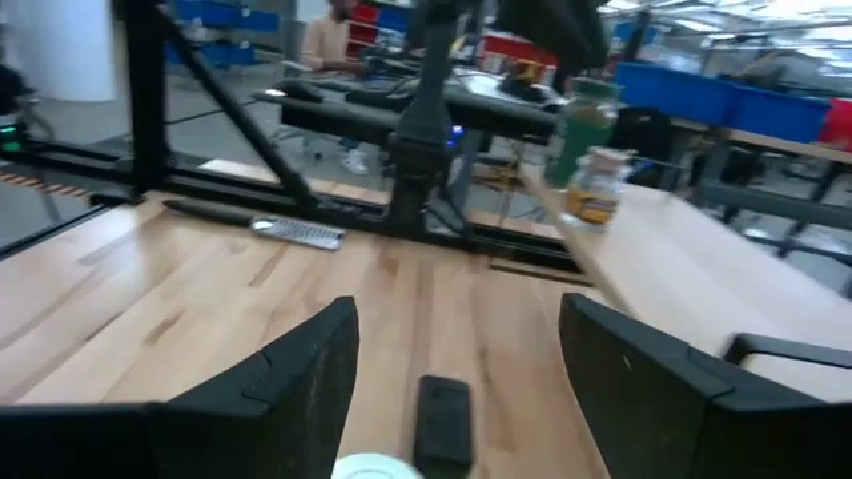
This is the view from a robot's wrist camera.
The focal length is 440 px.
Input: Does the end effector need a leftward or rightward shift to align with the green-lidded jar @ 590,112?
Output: Right, that's it.
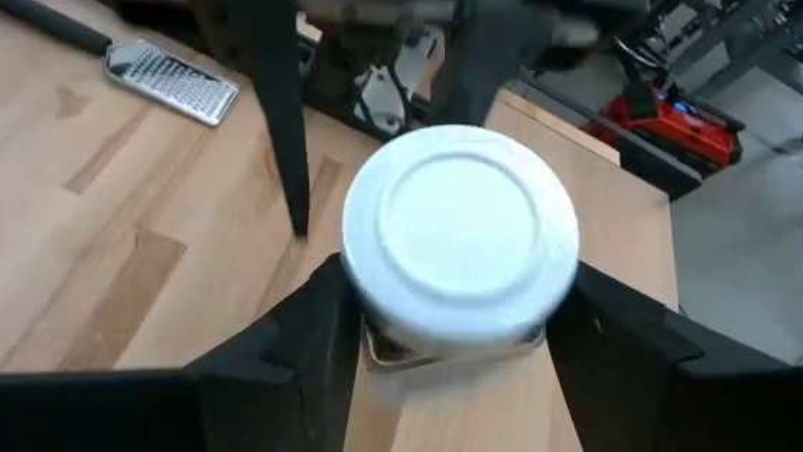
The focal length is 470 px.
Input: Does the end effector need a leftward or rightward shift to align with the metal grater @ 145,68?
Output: Left, that's it.
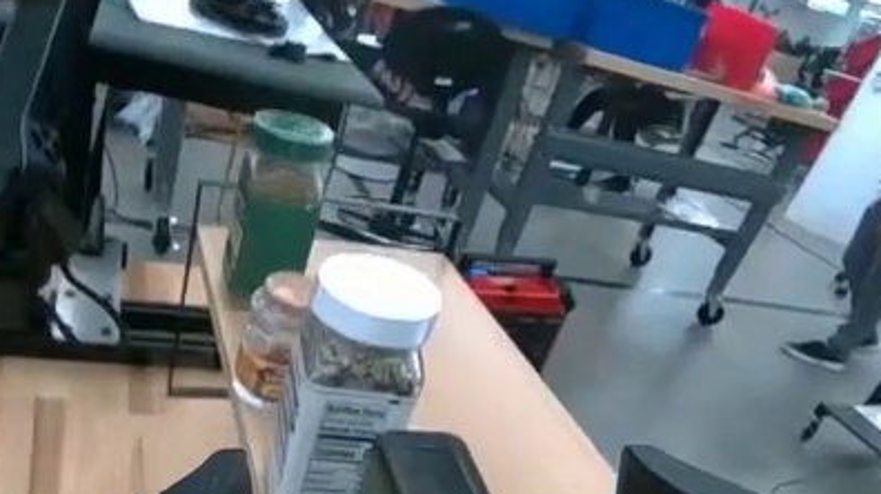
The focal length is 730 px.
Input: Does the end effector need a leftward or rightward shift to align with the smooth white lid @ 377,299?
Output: Left, that's it.
